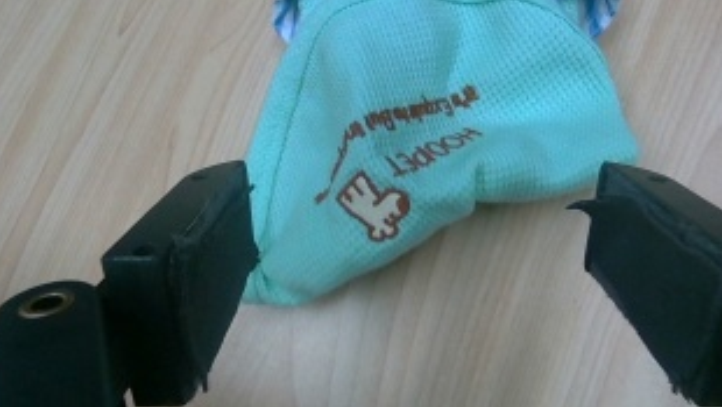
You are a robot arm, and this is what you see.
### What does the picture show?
A mint-green fabric item with brown lettering and a dog design lies on a light wood-grain surface between two black gripper fingers.

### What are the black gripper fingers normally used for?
Grasping and holding objects.

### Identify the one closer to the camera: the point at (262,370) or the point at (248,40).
I'd say the point at (262,370).

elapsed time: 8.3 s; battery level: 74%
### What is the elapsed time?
The elapsed time is 8.3 s.

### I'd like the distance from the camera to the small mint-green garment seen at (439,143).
Depth: 181mm.

